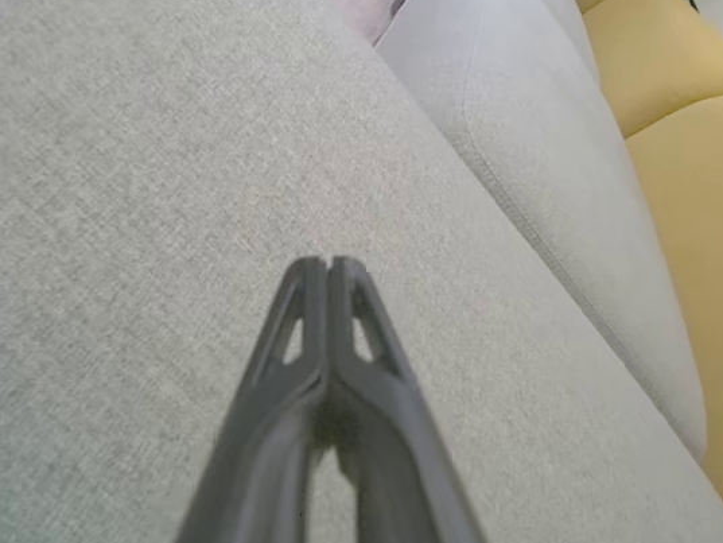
> Which object lies further away from the lens, the point at column 633, row 142 or the point at column 6, row 402?
point at column 633, row 142
> please estimate depth for the point at column 536, row 14
(Unit: millimetres)
1246
> Find the distance between the point at column 353, row 372 and the camera. (Unit: millimetres)
79
> What distance is the point at column 279, row 190 from the camera at? (Unit: millimetres)
231
> What's the length of the vector from the point at column 279, row 190 to the point at column 633, row 142? (Unit: millimetres)
1591
> how far away is the point at column 560, row 173 from the camera in this shot
(Unit: millimetres)
735
> How far apart are the point at column 560, row 173 and the point at column 72, row 27 in real space, point to point? (Unit: millimetres)
629
